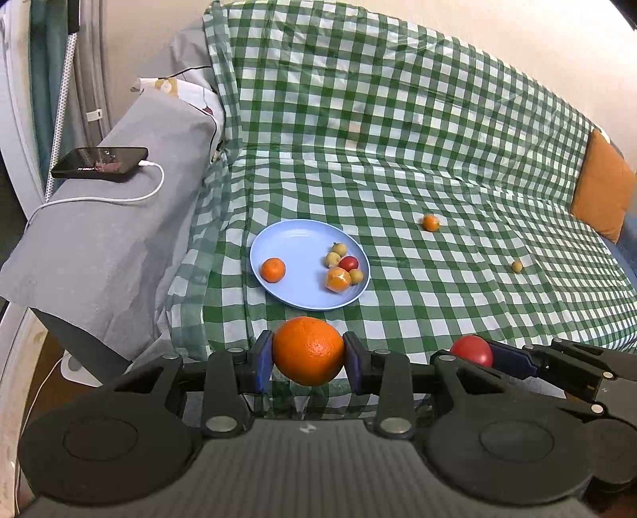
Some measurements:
Question: how wide the blue plate is in mm?
Answer: 195

Question: closest to cam between the green checked cloth and the small yellow fruit at (x=333, y=258)?
Answer: small yellow fruit

Question: distance from camera to the blue plate in mm?
Answer: 518

